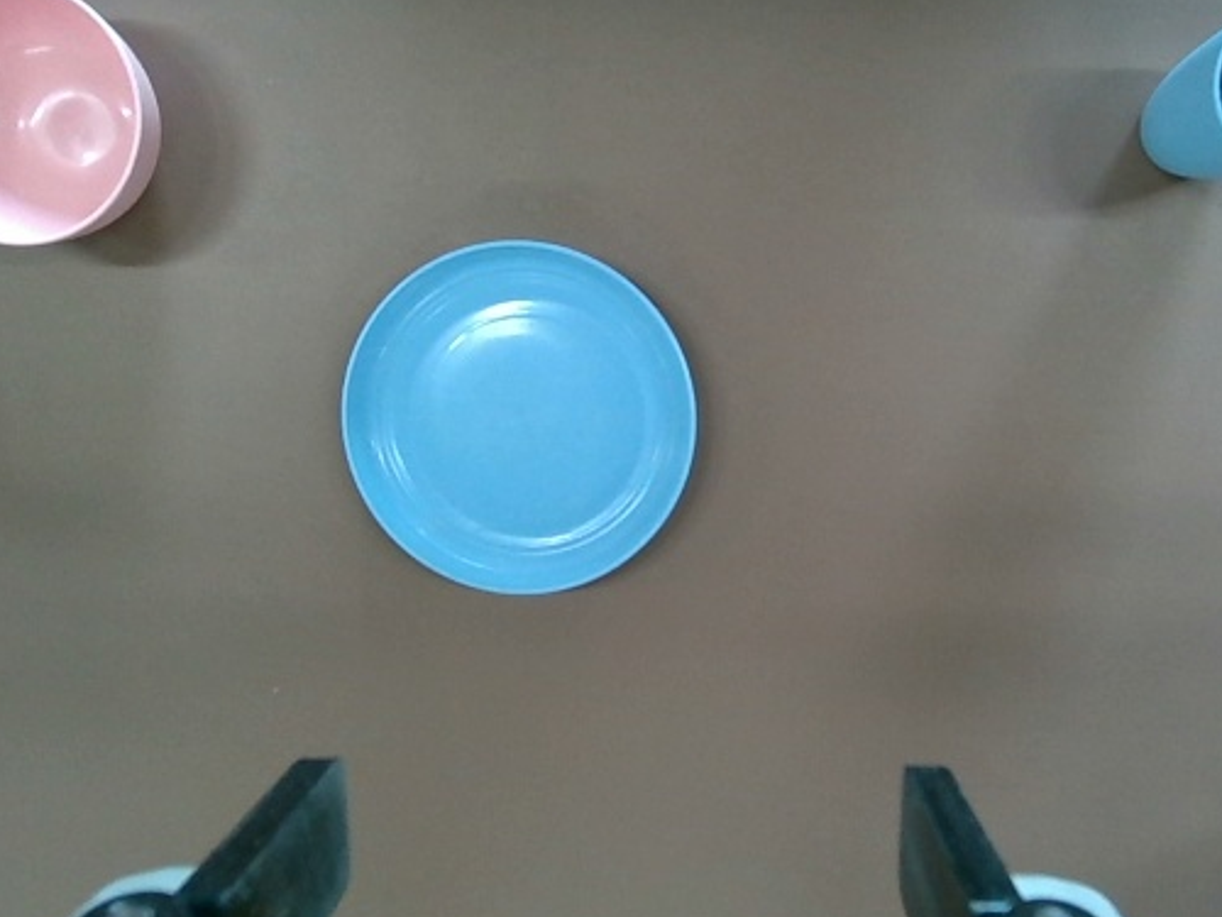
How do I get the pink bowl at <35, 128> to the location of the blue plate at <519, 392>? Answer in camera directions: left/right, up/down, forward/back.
right 27.0 cm; down 14.8 cm; forward 2.1 cm

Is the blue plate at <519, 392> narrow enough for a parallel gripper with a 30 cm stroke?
yep

